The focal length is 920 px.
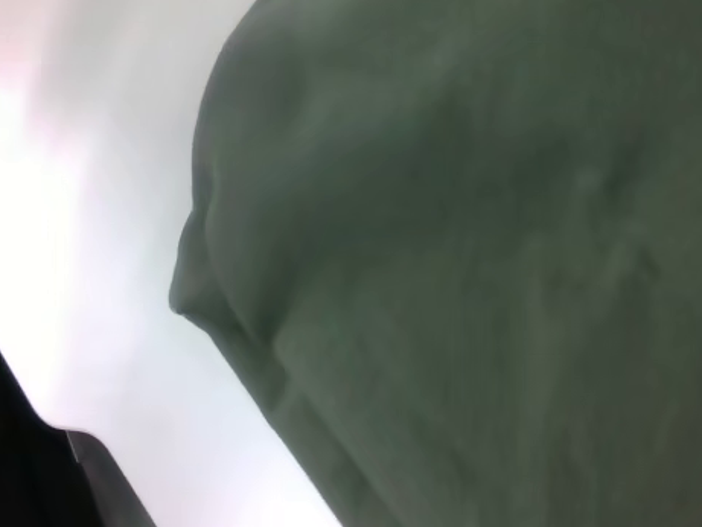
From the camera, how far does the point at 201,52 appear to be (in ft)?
1.267

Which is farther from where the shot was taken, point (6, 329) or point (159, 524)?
point (6, 329)

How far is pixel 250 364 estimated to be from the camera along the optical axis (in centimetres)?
28.4

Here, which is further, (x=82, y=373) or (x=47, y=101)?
(x=47, y=101)

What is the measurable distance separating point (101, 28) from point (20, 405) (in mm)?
373

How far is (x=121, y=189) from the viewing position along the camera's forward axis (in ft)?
1.352

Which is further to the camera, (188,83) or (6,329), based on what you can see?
(6,329)

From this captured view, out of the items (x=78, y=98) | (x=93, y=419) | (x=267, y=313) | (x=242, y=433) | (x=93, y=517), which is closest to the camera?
(x=267, y=313)

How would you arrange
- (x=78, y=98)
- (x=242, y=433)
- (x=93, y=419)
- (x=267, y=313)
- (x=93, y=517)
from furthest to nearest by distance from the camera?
(x=93, y=517) → (x=78, y=98) → (x=93, y=419) → (x=242, y=433) → (x=267, y=313)

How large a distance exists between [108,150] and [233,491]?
0.601 ft

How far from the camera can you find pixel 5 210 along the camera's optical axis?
489 millimetres

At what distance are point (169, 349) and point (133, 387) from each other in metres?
0.027

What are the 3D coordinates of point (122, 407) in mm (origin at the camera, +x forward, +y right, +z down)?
(377, -94, 59)

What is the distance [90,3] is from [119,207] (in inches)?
4.71

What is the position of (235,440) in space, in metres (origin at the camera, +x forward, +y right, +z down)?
(0.325, -0.041, 0.063)

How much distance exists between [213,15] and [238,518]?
203mm

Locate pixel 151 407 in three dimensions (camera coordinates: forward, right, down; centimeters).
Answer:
(36.4, -7.9, 5.7)

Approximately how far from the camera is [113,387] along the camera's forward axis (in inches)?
15.14

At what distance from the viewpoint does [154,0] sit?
0.420m

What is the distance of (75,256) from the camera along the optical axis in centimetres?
43.0

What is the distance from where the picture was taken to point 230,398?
0.332 m

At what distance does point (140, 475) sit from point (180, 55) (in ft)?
0.578

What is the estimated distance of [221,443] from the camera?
33.0 cm
